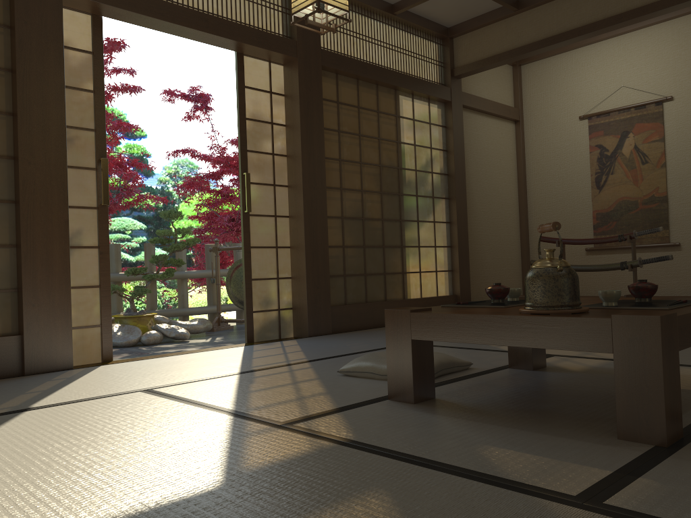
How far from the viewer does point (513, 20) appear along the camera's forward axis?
5737 millimetres

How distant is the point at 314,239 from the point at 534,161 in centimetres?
351

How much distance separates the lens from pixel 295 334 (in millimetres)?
4832

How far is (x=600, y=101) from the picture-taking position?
650cm

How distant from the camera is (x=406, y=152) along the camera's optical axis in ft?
19.0

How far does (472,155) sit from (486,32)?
1267mm

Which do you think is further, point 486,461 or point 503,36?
point 503,36

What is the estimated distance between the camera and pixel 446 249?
616cm

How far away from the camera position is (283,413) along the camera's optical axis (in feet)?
7.05

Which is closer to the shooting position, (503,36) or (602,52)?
(503,36)

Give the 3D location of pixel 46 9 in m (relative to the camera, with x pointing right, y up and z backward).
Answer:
(-1.73, 1.44, -3.47)

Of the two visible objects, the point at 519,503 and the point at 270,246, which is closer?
the point at 519,503

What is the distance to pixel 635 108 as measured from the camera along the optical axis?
6.22 meters

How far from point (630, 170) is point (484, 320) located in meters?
5.09

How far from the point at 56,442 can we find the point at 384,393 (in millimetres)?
1203

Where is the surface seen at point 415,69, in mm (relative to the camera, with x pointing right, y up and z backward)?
(693, 1885, -5940)

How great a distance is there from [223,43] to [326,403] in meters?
3.13

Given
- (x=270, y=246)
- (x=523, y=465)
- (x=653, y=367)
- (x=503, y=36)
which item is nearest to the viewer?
(x=523, y=465)

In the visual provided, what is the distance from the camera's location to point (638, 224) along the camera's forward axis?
6.22 m

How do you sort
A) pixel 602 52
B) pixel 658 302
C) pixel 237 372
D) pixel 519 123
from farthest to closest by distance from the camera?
pixel 519 123 > pixel 602 52 > pixel 237 372 > pixel 658 302

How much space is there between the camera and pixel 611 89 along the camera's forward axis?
21.1 feet

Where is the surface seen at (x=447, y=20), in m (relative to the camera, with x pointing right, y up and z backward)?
(1.02, 2.40, -6.02)

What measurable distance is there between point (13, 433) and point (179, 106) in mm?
9593
